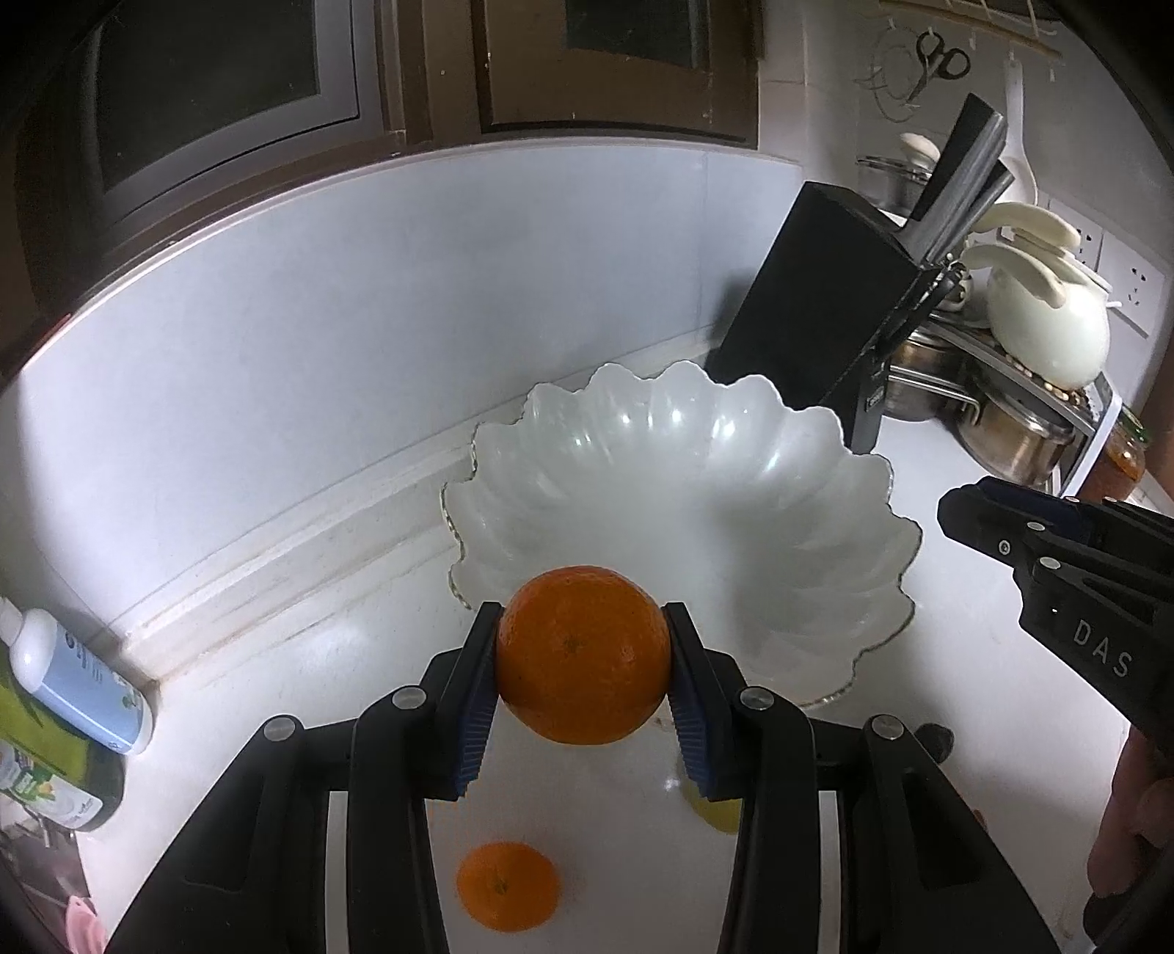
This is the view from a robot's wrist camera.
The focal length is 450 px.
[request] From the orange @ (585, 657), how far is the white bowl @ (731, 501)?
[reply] 26.1 centimeters
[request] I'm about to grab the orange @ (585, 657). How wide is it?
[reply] 3.8 centimeters
